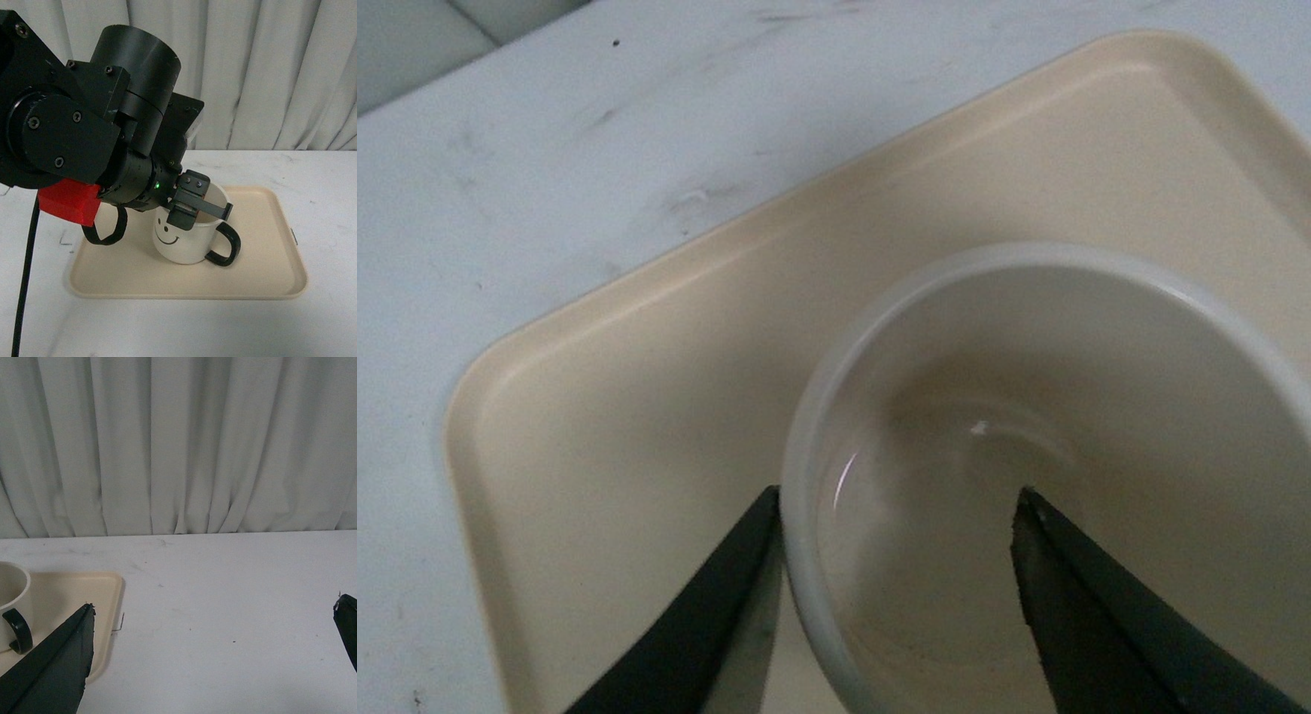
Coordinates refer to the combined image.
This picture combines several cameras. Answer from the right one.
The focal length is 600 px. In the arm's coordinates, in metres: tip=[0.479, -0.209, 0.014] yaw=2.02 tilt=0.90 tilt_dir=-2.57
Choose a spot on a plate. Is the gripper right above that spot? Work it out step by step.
Plate: at (625, 447)
Spot straight below the gripper: (897, 531)
Offset right in the image ≈ -0.090 m
Offset up in the image ≈ 0.027 m
Image right, in the arm's axes = (cos(yaw), sin(yaw)) = (cos(2.02), sin(2.02)) = (-0.434, 0.901)
Image up, in the arm's axes = (-sin(yaw), cos(yaw)) = (-0.901, -0.434)
Move = offset right · image right + offset up · image up = -0.090 · (-0.434, 0.901) + 0.027 · (-0.901, -0.434) = (0.015, -0.093) m
Target = tip + move = (0.479, -0.209) + (0.015, -0.093) = (0.494, -0.302) m
Distance to move = √(0.015² + (-0.093)²) = 0.094 m
Lined up (within 0.02 m)? 0.094 ≥ 0.02, so no
